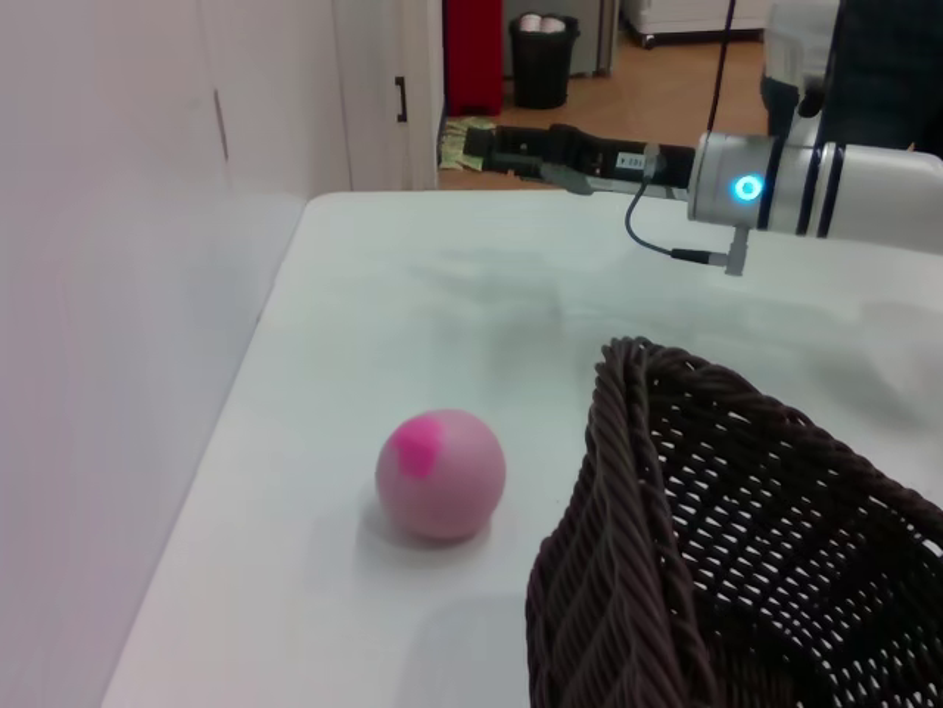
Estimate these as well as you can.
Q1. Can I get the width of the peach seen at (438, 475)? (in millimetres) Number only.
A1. 63

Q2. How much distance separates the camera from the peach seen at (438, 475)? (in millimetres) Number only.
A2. 415

